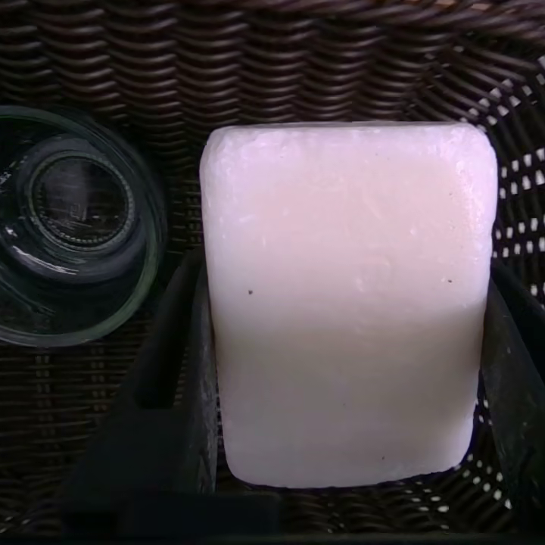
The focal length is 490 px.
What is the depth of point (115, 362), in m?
0.205
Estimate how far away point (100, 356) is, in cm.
20.4
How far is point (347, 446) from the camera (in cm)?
11.9
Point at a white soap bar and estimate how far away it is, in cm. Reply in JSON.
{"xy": [349, 207], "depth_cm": 10.3}
